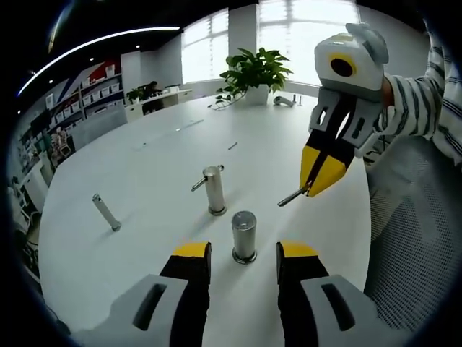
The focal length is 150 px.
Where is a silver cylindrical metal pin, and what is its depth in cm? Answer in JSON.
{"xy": [244, 220], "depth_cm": 11.4}
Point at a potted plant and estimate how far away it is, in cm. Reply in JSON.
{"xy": [257, 74], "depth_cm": 65.1}
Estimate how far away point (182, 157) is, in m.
0.328
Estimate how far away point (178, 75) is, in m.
3.322
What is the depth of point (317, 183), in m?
0.136
